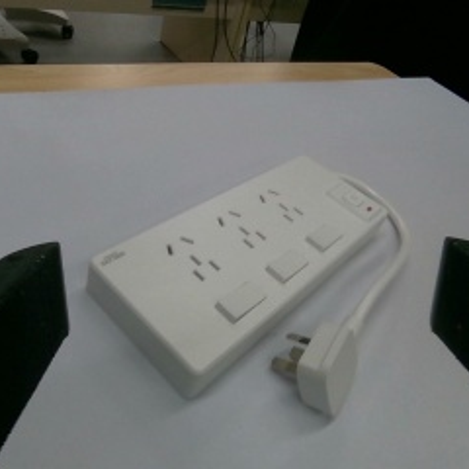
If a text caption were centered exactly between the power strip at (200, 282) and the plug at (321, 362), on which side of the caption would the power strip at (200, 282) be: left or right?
left
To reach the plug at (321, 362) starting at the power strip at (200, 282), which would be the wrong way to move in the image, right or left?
left
